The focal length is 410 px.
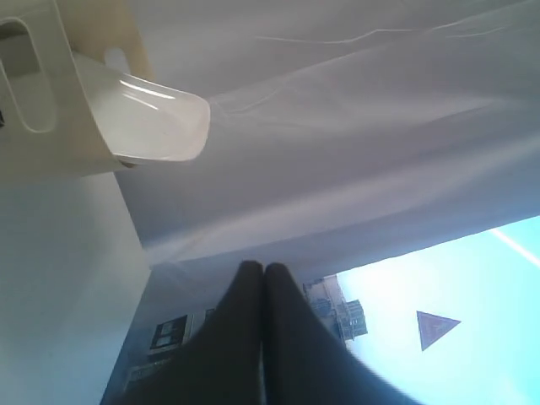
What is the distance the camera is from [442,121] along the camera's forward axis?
0.761 meters

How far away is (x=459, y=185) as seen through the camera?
79.7 cm

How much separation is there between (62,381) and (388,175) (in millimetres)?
606

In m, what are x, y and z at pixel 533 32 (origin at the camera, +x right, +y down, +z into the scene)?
(0.454, -0.261, 0.719)

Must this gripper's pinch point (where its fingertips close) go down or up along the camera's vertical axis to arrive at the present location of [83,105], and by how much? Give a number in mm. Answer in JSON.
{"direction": "up", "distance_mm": 88}

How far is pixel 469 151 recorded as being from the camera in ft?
2.555

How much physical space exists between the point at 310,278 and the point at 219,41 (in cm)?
48.8

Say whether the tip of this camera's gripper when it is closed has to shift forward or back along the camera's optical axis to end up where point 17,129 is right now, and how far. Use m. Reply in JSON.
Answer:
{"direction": "forward", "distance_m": 0.194}

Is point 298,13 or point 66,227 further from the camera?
point 298,13

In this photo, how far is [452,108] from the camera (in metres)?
0.755

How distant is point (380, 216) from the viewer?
0.812 metres

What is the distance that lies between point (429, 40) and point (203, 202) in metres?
0.500

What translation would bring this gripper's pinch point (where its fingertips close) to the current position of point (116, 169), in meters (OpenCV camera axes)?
(-0.125, -0.044, 0.223)

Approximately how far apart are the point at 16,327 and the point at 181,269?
465 mm

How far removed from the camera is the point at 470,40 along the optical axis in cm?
72.0

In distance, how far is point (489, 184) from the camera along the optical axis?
2.622ft

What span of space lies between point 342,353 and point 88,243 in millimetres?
541

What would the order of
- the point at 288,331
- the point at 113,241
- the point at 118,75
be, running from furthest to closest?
the point at 113,241
the point at 118,75
the point at 288,331

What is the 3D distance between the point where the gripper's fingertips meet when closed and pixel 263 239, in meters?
0.714

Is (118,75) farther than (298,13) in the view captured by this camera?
No

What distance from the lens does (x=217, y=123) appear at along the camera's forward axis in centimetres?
76.4

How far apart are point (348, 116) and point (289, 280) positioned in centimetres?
67.9

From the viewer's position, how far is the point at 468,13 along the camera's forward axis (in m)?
0.706

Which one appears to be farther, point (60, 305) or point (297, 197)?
point (297, 197)

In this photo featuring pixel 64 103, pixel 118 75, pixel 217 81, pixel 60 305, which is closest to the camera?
pixel 64 103

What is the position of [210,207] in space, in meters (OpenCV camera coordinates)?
(-0.115, 0.046, 0.812)

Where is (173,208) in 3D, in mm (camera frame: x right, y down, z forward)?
(-187, 48, 811)
